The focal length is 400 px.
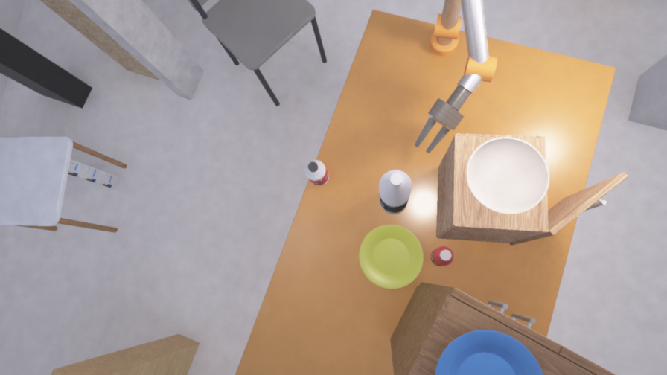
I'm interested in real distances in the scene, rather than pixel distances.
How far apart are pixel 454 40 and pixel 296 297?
1002 millimetres

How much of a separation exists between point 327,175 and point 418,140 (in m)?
0.31

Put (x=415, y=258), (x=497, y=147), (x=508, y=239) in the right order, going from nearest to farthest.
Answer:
(x=497, y=147) < (x=508, y=239) < (x=415, y=258)

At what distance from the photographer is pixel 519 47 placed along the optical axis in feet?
4.50

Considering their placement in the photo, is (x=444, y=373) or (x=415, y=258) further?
(x=415, y=258)

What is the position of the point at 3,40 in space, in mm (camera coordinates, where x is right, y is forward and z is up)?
(-1602, 1963, 713)

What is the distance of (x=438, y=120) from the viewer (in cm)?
119.9

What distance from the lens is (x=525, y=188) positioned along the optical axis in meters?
0.94

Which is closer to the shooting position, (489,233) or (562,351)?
(562,351)

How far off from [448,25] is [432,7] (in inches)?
50.15

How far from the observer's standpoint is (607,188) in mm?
935

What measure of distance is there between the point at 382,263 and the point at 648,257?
154.2 cm

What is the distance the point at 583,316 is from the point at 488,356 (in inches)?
65.85

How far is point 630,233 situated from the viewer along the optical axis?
1.99 m

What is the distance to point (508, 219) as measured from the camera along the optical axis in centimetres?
94.7

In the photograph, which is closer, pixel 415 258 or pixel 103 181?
pixel 415 258

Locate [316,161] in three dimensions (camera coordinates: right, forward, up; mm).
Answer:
(-52, 1262, 80)

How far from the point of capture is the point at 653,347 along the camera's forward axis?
1.88 m

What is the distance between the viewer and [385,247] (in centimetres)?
128.0

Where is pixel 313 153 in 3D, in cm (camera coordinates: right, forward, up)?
(-11.1, 228.0, 19.1)

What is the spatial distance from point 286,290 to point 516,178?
0.76m

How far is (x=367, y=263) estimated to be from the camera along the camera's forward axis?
4.166 feet

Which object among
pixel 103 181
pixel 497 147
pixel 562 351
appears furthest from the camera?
pixel 103 181
